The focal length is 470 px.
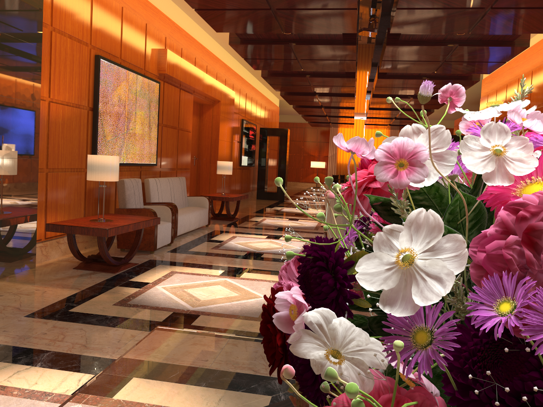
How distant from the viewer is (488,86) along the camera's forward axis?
1287cm

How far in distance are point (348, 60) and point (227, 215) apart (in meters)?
4.01

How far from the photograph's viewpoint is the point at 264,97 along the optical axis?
17836 mm

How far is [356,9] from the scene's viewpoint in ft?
19.6

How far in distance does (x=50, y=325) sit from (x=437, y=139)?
362cm

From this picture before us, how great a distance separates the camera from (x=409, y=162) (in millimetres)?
432

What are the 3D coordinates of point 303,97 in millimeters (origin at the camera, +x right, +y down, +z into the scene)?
(957, -2594, 14011)

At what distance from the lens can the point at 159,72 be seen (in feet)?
26.7

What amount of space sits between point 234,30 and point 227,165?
3.43 meters

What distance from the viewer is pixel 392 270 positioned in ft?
1.16

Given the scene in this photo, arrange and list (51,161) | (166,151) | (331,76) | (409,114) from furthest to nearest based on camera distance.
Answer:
(409,114), (331,76), (166,151), (51,161)

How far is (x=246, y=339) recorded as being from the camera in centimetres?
141

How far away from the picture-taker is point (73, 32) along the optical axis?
5679 mm

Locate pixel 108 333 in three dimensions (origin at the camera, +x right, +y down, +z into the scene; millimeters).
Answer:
(-1164, 1067, 3365)

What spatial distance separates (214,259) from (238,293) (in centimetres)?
154

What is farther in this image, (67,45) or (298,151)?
(298,151)

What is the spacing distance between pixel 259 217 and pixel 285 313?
34.7ft

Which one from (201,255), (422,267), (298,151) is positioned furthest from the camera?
(298,151)

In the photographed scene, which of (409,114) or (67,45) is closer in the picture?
(67,45)

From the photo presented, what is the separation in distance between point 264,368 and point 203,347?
0.21 m

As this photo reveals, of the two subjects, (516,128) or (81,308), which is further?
(81,308)

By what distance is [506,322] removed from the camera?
35cm

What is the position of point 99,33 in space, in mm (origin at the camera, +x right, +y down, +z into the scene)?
(-2287, -2016, 6245)
